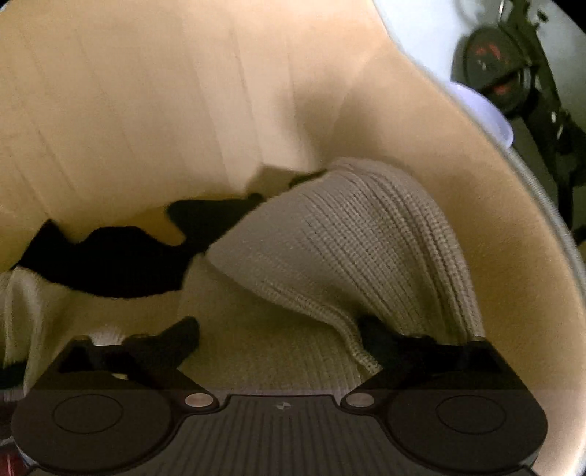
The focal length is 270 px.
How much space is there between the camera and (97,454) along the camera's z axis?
33mm

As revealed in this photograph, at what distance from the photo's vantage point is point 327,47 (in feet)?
0.653

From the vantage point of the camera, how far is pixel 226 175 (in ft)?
0.933

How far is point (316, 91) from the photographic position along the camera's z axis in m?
0.227

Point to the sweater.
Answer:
(359, 249)

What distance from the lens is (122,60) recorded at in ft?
0.617

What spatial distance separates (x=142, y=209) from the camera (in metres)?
0.294

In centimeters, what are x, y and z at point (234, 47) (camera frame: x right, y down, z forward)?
(-4.0, -18.2, 19.5)

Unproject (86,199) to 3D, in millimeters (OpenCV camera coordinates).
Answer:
(-229, -64, 267)

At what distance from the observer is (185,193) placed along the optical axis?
292 mm

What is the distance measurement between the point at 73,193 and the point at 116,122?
10.1 centimetres

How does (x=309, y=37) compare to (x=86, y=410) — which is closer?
(x=86, y=410)

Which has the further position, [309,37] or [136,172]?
[136,172]

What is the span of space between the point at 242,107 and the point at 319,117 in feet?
0.243

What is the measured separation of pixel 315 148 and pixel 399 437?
0.259 meters

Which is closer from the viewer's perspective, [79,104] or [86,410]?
[86,410]

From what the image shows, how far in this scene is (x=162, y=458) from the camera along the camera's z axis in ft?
0.122

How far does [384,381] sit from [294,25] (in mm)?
264
